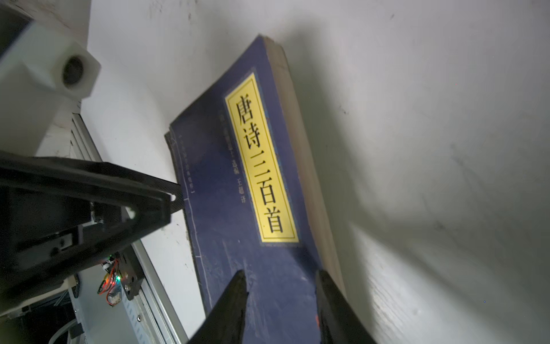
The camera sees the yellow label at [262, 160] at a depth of 11.8 cm.
